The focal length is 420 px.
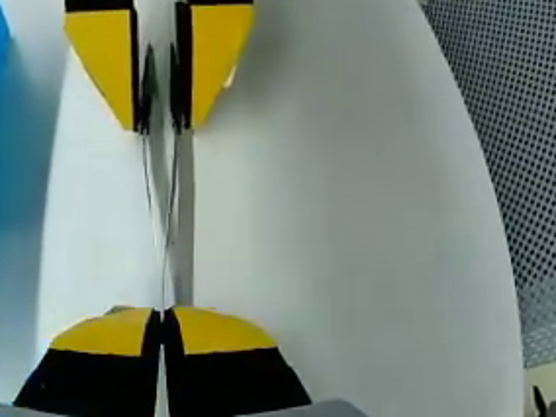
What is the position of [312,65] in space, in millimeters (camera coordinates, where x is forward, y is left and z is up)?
(176, -17, 62)

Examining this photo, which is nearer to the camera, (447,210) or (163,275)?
(163,275)

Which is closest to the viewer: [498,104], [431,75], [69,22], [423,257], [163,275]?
[69,22]

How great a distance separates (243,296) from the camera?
0.452 ft

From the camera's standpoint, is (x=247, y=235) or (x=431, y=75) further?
(x=431, y=75)

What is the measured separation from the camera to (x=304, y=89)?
17.1cm

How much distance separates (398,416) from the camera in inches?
5.34

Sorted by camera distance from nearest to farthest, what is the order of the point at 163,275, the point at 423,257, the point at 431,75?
the point at 163,275 < the point at 423,257 < the point at 431,75

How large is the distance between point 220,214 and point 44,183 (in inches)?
2.59

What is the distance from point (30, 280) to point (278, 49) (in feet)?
0.459

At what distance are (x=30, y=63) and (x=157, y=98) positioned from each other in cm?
6.2

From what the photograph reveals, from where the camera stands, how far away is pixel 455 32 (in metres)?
0.248

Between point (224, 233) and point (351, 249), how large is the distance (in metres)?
0.047

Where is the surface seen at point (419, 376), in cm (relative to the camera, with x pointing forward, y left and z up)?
(14.2, -5.7, -6.4)

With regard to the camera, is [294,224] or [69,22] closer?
[69,22]

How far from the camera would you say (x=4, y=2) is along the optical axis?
0.507ft

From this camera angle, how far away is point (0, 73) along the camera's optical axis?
0.457 ft

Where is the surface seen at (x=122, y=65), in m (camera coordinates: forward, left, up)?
(0.117, 0.048, 0.044)

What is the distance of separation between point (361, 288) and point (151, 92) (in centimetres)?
11.0

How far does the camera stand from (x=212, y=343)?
0.092 m

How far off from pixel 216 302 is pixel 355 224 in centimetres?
5.8

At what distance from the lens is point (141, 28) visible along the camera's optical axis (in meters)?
0.165

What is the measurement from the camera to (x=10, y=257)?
12.2cm
